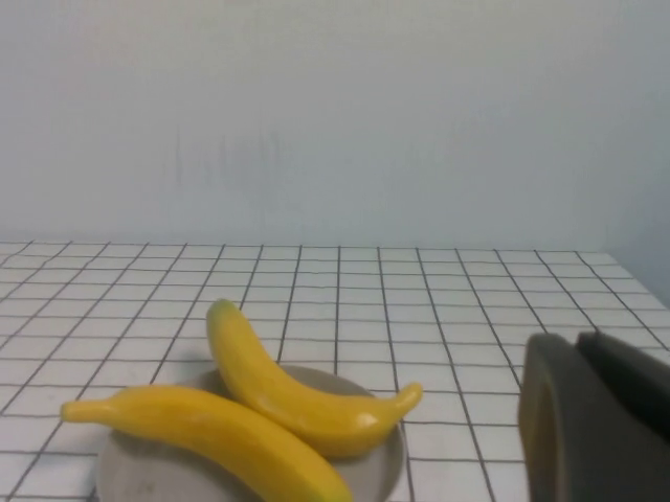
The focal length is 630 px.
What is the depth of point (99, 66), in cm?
68.9
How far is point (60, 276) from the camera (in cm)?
69.5
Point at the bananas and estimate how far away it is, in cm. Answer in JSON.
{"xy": [304, 396], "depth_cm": 41.2}
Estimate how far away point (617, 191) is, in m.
0.75
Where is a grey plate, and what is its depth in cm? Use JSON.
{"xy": [136, 464], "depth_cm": 40.8}
